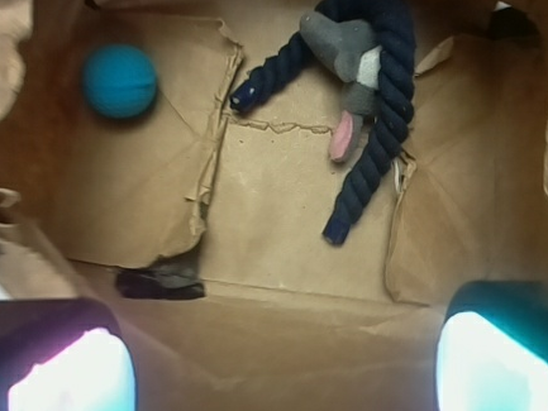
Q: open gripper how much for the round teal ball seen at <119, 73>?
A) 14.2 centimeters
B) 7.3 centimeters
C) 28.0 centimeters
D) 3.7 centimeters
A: D
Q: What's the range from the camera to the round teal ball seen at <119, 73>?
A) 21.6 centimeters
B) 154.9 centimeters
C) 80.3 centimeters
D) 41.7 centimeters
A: A
